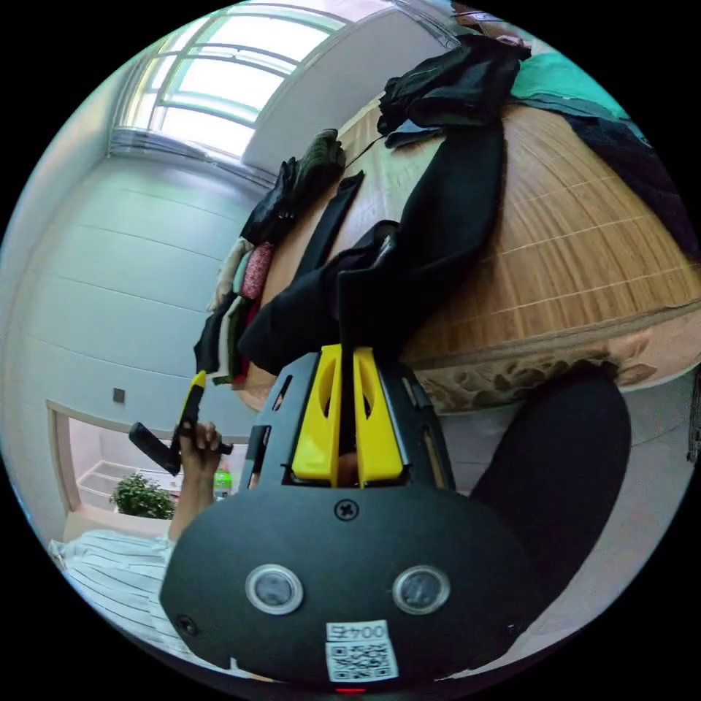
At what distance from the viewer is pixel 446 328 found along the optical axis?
22.6 cm

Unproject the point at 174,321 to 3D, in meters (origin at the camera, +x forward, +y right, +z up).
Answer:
(1.367, -1.560, 0.298)

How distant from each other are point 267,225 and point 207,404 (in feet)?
4.892

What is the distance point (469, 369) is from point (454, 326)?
0.054m

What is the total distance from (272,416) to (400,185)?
0.502 meters

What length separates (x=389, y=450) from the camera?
0.215 feet

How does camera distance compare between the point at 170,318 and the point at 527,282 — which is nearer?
the point at 527,282

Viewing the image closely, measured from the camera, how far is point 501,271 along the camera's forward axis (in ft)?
0.597

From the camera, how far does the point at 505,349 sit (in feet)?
0.573

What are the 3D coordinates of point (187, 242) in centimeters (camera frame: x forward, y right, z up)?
(145.7, -165.7, 113.4)

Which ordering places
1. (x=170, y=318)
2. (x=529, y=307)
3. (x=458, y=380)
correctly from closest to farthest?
(x=529, y=307)
(x=458, y=380)
(x=170, y=318)

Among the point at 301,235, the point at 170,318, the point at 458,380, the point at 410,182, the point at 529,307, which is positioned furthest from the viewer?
the point at 170,318

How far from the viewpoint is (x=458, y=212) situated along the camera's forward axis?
0.210 meters

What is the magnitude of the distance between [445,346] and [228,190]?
9.893 ft

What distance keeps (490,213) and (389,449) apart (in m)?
0.290

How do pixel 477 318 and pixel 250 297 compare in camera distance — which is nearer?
pixel 477 318

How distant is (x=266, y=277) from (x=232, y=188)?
210.9cm

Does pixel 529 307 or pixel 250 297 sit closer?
pixel 529 307

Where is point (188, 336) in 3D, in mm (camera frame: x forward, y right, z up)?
(1452, -1448, 171)

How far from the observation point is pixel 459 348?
0.695 ft

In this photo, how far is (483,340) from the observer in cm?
19.2

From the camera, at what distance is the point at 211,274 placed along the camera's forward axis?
1643 millimetres

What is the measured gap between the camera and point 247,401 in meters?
1.036
